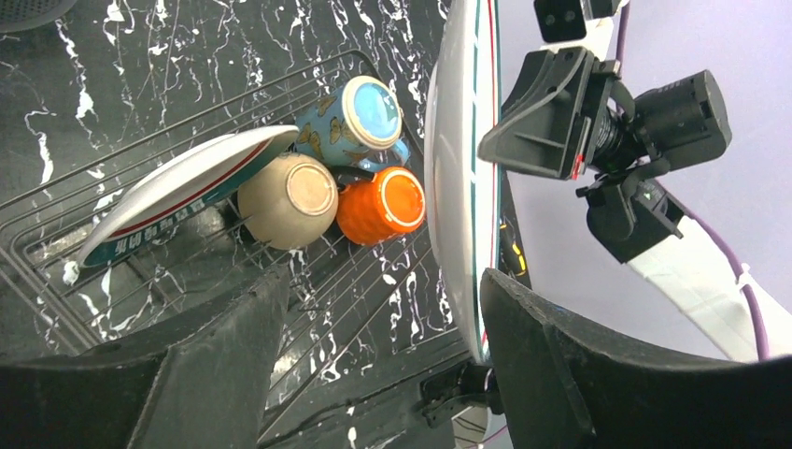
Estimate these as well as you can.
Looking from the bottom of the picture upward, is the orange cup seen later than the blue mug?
no
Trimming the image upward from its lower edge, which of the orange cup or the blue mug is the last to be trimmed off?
the blue mug
